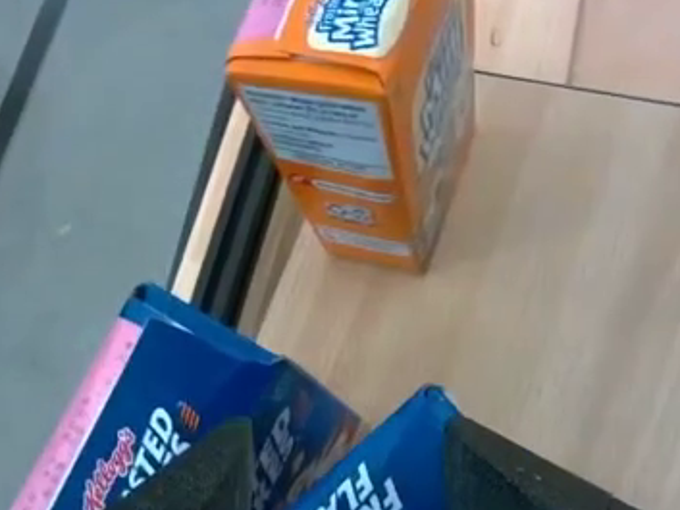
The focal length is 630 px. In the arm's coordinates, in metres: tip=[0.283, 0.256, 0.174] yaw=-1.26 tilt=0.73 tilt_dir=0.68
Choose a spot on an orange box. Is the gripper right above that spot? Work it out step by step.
Orange box: at (349, 58)
Where the gripper would land: (357, 448)
Error right in the image ~ 0.001 m
Error up in the image ~ 0.088 m
Image right, in the arm's axes = (cos(yaw), sin(yaw)) = (cos(-1.26), sin(-1.26)) = (0.306, -0.952)
Image up, in the arm's axes = (-sin(yaw), cos(yaw)) = (0.952, 0.306)
Move = error right * image right + error up * image up = 0.001 * (0.306, -0.952) + 0.088 * (0.952, 0.306) = (0.084, 0.026) m
Target = tip + move = (0.283, 0.256) + (0.084, 0.026) = (0.367, 0.282) m
Length of the move = sqrt(0.084**2 + 0.026**2) = 0.088 m
Lined up (within 0.02 m)? 0.088 >= 0.02, so no
